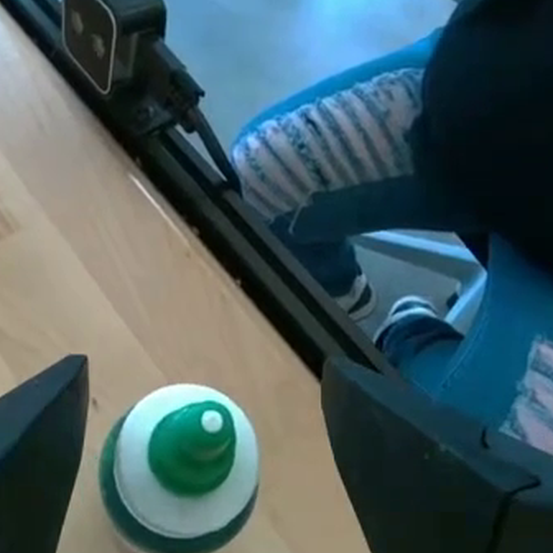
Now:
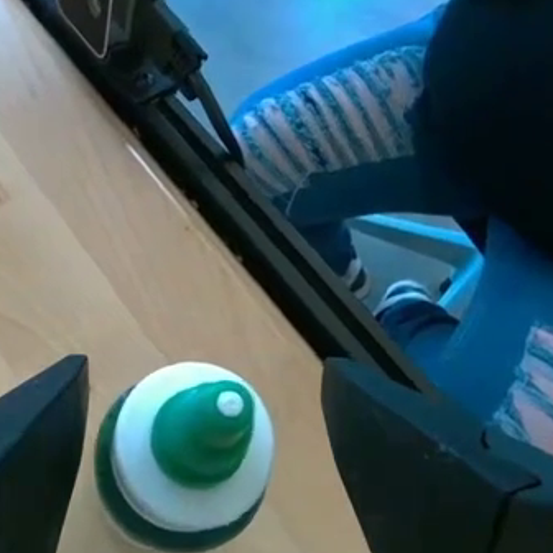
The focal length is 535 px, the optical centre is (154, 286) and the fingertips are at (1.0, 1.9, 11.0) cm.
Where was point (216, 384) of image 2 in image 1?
[201, 404]
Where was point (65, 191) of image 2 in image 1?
[71, 220]
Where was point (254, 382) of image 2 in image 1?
[243, 401]
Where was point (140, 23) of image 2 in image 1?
[142, 62]
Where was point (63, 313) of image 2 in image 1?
[70, 336]
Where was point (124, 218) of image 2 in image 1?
[127, 245]
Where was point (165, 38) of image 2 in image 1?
[164, 76]
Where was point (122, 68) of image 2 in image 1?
[124, 102]
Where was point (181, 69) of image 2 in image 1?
[180, 105]
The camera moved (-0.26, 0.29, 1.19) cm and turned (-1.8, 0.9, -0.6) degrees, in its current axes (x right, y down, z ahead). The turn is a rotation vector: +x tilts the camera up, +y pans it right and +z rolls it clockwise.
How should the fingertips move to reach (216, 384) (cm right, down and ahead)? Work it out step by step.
Match in image 1: (201, 404)
Lens distortion: small
With the camera's turn undone = (201, 404) rotated by (1.8, -0.9, 0.6) degrees = (191, 387)
Shift in x = 191 - 216 = -25 px
Pixels from centre = 191 - 154 = 37 px
Depth = (focal length * move right - pixels from centre * move ahead) / shift = (535 * (-0.26) - 37 * 1.19) / (-25) = (-139.1 - 44.03) / (-25) = -183.13 / (-25) = 7.3 cm
Right of the camera = (x - centre x) * depth / focal length = (216 - 154) * 7.3 / 535 = 0.8 cm
Down from the camera = (y - centre y) * depth / focal length = (384 - 286) * 7.3 / 535 = 1.3 cm
Offset = (right, down, depth) - fingertips = (0.8, 1.3, 7.3) - (1.0, 1.9, 11.0) = (-0.2, -0.6, -3.7) cm
Between the fingers? maybe
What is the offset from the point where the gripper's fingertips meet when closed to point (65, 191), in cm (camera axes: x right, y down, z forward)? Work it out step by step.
Match in image 1: (71, 220)
Lens distortion: small
With the camera's turn undone = (71, 220) rotated by (1.8, -0.9, 0.6) degrees = (63, 202)
Shift in y = 202 - 191 = 11 px
Pixels from centre = 202 - 286 = -84 px
Depth = (focal length * move down - pixels from centre * move ahead) / shift = (535 * 0.29 - (-84) * 1.19) / 11 = (155.15 - (-99.96)) / 11 = 255.11 / 11 = 23.2 cm
Right of the camera = (x - centre x) * depth / focal length = (65 - 154) * 23.2 / 535 = -3.9 cm
Down from the camera = (y - centre y) * depth / focal length = (191 - 286) * 23.2 / 535 = -4.1 cm
Offset = (right, down, depth) - fingertips = (-3.9, -4.1, 23.2) - (1.0, 1.9, 11.0) = (-4.9, -6.0, 12.2) cm
Between the fingers? no
